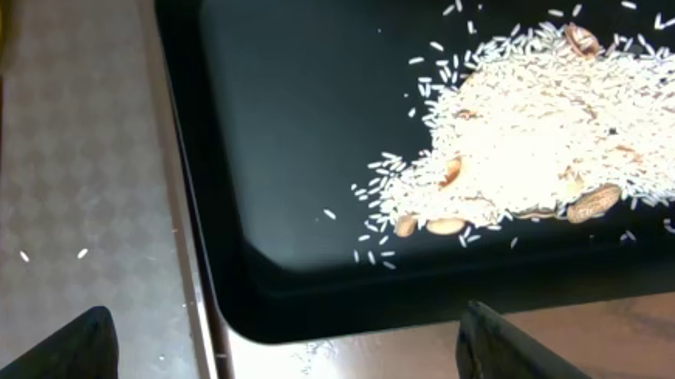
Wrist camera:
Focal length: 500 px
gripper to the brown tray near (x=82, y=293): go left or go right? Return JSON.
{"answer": "left"}
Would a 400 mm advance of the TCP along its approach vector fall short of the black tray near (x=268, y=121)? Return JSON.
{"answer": false}
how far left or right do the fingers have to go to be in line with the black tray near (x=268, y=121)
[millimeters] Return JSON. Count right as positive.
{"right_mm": -6}
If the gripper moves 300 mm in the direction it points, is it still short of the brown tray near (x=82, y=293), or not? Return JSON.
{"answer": false}
